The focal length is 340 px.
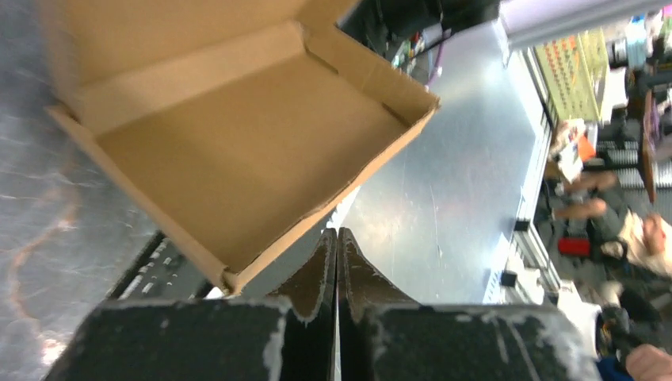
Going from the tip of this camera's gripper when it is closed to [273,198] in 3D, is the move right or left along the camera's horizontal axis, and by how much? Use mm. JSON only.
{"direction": "left", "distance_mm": 39}

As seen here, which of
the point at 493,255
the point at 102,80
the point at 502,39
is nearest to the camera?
the point at 102,80

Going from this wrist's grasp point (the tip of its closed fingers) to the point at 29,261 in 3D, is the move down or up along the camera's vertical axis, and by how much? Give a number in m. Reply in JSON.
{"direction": "down", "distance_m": 0.019}

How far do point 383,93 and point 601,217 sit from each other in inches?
147.02

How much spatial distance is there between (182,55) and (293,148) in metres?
0.098

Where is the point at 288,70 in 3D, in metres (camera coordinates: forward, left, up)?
(0.291, 0.045, 0.103)

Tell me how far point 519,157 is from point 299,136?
57.9cm

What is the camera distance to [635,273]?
3.609 metres

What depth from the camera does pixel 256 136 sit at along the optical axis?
237 millimetres

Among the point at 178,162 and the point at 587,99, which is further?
the point at 587,99

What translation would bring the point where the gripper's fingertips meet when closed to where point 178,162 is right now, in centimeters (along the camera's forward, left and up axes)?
(5.8, 9.7, 3.6)

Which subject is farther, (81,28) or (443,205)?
(443,205)

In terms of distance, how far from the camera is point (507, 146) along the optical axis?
2.090 feet

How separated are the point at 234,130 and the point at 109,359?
0.718 feet

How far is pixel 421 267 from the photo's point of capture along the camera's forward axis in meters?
0.438

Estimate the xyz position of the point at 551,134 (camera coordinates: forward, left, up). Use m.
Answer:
(0.829, -0.511, 0.139)

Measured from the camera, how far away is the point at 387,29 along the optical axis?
0.378m

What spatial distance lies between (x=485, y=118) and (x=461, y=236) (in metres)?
0.208

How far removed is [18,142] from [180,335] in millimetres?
220

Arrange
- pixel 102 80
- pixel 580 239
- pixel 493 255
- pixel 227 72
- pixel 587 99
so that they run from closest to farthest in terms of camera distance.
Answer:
pixel 102 80 → pixel 227 72 → pixel 493 255 → pixel 587 99 → pixel 580 239

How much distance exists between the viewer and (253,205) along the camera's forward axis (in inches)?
7.94

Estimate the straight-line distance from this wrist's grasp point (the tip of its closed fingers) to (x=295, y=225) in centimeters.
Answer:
2.4

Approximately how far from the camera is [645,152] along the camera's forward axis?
103.62 inches

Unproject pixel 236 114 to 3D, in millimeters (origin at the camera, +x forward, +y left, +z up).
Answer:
(244, 75, 55)

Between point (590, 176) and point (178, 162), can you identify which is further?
point (590, 176)

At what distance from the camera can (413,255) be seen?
1.394 feet

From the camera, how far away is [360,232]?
0.359 m
